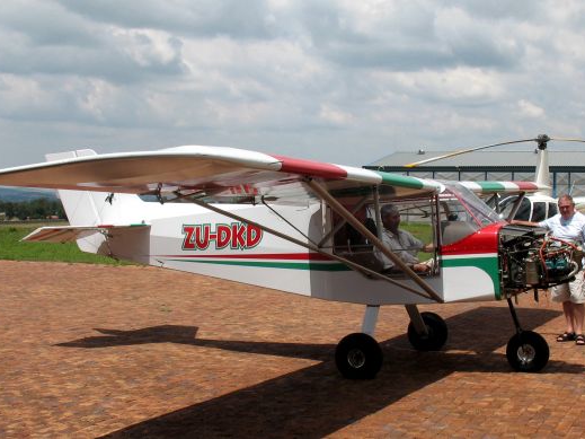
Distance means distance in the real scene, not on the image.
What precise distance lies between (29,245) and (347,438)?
2983cm

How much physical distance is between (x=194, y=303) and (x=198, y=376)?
6.56 metres

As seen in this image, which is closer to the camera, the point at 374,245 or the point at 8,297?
the point at 374,245

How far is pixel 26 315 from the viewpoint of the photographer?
1374 centimetres

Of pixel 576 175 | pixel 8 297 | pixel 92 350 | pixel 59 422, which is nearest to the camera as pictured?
pixel 59 422

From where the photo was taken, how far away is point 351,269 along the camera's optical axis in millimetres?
9259

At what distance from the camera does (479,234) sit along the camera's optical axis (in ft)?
28.5

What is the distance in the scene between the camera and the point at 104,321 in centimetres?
1319

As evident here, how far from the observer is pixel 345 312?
14.0 metres

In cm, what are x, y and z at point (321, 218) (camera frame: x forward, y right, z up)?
(942, 36, 1)

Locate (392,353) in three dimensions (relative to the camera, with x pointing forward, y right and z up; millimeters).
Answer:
(10213, 1342, -1795)

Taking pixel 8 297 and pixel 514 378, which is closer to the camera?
pixel 514 378

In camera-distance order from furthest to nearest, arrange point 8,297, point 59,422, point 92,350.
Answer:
point 8,297, point 92,350, point 59,422

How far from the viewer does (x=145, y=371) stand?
363 inches

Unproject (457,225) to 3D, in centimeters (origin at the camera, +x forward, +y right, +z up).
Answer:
(890, 192, -7)

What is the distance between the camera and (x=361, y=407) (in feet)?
24.3

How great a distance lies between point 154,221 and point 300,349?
2.79 meters

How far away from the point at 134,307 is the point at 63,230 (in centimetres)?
403

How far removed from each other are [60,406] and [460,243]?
15.3ft

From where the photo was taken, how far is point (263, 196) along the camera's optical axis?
8.75 m

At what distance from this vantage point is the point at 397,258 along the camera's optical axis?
8.54 meters

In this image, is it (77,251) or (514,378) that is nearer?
(514,378)

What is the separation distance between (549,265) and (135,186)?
4550 millimetres
